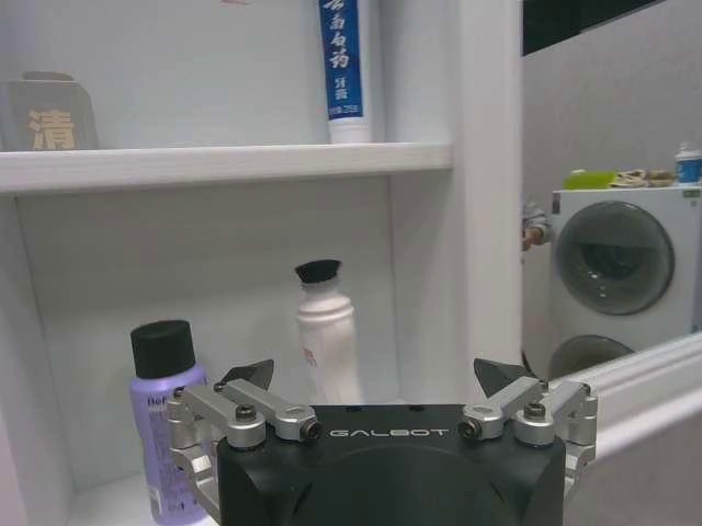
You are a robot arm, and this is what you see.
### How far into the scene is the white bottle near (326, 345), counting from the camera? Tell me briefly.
Depth: 11.4 in.

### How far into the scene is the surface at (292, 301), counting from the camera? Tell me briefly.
Depth: 14.1 in.

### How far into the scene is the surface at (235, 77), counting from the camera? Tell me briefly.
Depth: 12.2 in.

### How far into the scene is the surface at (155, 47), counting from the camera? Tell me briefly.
Depth: 11.3 in.

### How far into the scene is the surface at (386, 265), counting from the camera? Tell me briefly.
Depth: 15.3 in.

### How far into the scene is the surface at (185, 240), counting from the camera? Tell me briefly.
Depth: 12.5 in.

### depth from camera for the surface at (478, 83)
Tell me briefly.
Looks like 10.6 in.

